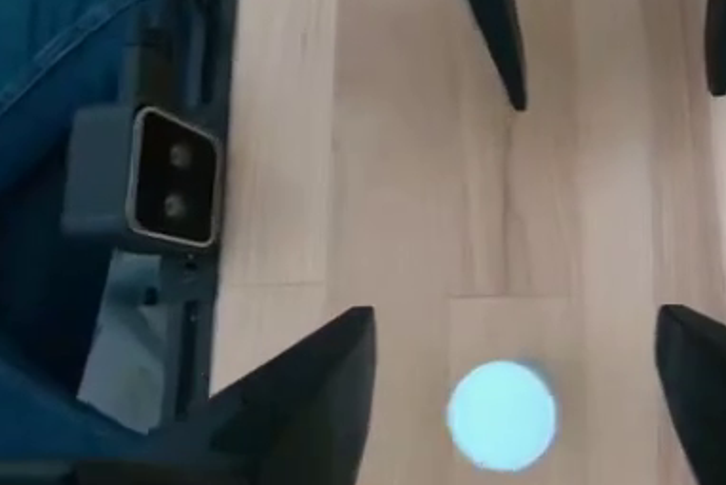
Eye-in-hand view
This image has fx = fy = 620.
Input: To get the white cap at pixel <500, 404> straight ahead of the gripper, up or down in its camera view?
Output: down
